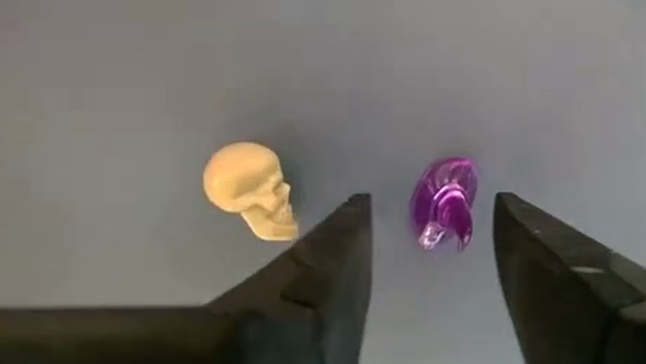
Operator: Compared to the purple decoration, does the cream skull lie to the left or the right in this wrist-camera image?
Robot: left
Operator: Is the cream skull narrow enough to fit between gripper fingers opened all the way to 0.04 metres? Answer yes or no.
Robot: Yes.
